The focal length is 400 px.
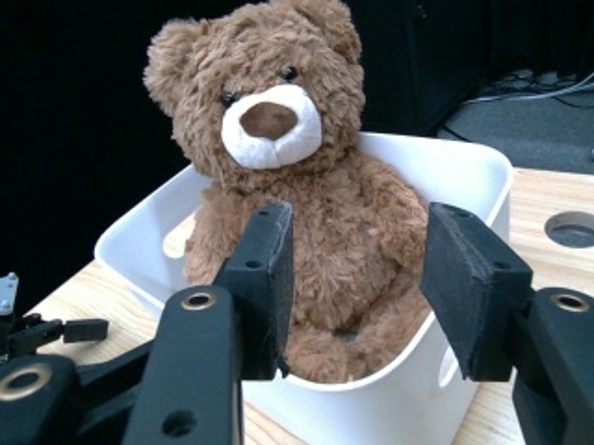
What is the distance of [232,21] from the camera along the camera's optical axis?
0.256m

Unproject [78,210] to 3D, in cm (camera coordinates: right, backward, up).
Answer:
(-58.6, -113.2, 3.3)

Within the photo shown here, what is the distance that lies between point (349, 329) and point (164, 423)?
259 millimetres

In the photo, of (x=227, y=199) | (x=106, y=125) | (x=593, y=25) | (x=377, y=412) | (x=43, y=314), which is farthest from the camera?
(x=593, y=25)

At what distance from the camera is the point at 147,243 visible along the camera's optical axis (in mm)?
343

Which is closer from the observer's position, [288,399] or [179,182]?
[288,399]

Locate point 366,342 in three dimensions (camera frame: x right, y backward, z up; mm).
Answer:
(49, -278, -83)

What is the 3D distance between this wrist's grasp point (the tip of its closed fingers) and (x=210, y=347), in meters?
0.060

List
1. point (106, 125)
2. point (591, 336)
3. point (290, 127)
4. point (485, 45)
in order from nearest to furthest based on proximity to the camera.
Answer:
1. point (591, 336)
2. point (290, 127)
3. point (106, 125)
4. point (485, 45)

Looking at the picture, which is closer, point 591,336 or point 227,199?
point 591,336

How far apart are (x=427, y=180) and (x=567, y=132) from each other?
4.880ft

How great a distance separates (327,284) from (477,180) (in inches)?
4.68

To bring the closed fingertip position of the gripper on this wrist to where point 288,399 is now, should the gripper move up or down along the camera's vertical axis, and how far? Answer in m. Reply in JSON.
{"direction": "down", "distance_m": 0.079}

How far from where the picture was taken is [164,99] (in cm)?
28.4

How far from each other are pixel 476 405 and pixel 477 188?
0.149 meters

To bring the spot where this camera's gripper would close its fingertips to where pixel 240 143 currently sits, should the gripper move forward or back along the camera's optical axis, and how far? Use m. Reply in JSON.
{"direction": "forward", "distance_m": 0.135}

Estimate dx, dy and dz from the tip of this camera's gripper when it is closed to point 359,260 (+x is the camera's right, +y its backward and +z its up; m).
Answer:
(0.026, -0.165, -0.020)

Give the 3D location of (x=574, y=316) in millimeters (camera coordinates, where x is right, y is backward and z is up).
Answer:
(46, -63, -16)

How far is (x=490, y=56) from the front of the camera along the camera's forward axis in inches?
72.99

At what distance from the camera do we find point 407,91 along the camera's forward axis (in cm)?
146.7

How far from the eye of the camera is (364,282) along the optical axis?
0.926 ft

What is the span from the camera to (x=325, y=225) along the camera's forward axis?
10.71 inches

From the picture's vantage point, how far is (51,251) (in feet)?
3.668

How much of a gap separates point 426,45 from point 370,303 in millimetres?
1431

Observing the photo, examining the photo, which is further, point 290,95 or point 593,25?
point 593,25

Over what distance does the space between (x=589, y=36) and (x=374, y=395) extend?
76.76 inches

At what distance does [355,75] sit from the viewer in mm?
273
